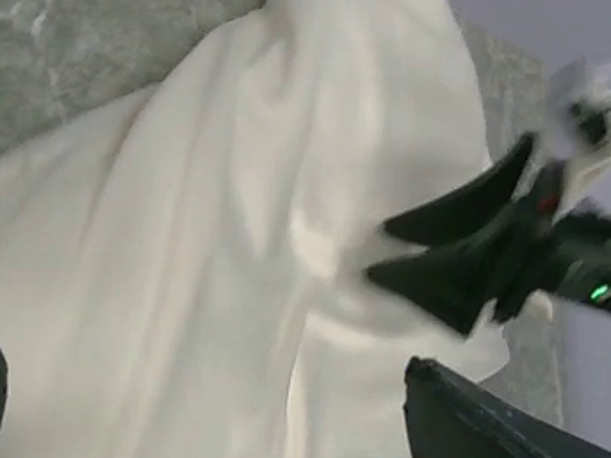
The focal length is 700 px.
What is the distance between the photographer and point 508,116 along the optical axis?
928mm

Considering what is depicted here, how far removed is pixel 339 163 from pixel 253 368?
0.174m

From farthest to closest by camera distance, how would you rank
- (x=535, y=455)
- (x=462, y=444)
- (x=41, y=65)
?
(x=41, y=65), (x=462, y=444), (x=535, y=455)

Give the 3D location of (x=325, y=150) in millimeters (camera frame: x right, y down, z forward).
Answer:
(13, -57, 523)

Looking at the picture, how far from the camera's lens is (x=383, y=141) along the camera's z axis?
0.571 meters

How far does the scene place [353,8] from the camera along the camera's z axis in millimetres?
580

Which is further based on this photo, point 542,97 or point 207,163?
point 542,97

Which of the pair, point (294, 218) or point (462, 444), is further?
point (294, 218)

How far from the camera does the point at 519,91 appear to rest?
959mm

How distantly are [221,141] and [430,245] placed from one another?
17.2cm

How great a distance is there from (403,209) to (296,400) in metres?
0.186

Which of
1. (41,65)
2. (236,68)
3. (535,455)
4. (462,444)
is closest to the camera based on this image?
(535,455)

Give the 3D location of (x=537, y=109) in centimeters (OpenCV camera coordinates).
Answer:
(31.2, -16.0, 99.9)

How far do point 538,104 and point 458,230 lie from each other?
55.9cm

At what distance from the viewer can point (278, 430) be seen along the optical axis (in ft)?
1.452

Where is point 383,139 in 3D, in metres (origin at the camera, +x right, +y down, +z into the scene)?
(0.061, -0.070, 0.571)

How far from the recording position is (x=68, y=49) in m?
0.442

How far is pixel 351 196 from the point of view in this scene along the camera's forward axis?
53.0 centimetres

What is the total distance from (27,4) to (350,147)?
247 mm

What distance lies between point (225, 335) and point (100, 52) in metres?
0.205

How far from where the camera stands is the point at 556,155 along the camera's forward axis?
0.417 m

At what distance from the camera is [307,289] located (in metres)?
0.480

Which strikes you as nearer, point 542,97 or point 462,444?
point 462,444
